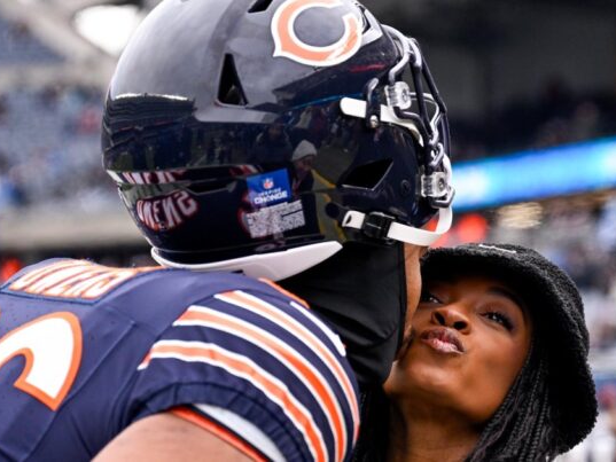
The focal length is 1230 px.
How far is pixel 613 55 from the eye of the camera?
14.5 metres

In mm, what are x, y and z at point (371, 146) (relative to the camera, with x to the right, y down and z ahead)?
(87, -117, 1691)

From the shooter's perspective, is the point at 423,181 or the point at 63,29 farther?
the point at 63,29

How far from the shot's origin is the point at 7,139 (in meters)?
21.8

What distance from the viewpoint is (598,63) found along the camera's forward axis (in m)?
14.7

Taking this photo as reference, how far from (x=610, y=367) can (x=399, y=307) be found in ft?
21.5

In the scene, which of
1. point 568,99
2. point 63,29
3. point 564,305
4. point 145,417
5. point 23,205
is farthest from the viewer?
point 63,29

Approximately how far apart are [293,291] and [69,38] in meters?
24.7

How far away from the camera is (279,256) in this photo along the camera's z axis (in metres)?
1.60

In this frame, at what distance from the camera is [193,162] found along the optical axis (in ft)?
5.19

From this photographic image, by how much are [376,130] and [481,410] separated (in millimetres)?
713

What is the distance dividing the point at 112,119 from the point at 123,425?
0.50 meters

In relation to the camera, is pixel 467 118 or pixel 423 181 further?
pixel 467 118

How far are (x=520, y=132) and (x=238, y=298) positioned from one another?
47.3 feet

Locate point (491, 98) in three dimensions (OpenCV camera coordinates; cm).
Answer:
(235, -170, 1572)

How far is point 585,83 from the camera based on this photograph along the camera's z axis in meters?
14.8

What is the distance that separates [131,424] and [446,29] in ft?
47.1

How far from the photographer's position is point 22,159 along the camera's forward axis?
21178 mm

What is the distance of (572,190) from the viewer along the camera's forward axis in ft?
47.7

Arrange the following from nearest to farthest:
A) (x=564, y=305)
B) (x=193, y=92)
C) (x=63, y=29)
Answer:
(x=193, y=92)
(x=564, y=305)
(x=63, y=29)

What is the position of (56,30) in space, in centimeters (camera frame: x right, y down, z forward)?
(-529, -423, 2582)

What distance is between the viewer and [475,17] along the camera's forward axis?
15.1 m

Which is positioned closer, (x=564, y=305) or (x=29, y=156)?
(x=564, y=305)
